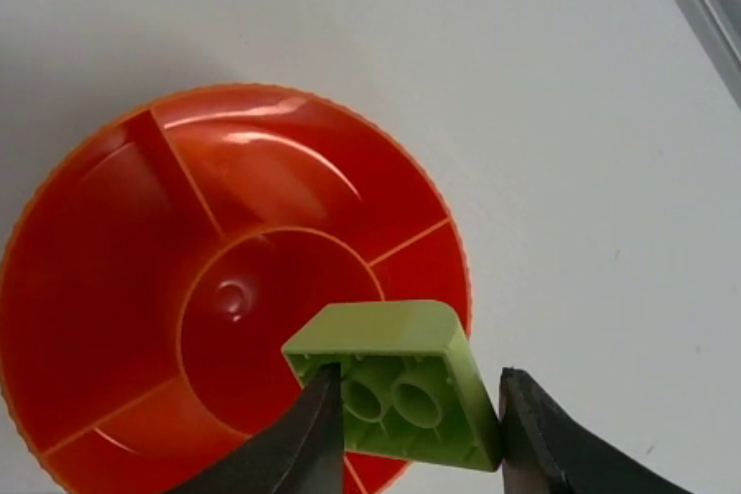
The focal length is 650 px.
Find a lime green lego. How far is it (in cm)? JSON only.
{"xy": [417, 405], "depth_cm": 13.8}
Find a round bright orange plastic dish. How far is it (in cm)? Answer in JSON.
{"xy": [340, 221], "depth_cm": 28.2}
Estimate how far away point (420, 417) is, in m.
0.137
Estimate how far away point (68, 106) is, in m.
0.254
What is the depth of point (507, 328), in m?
0.364
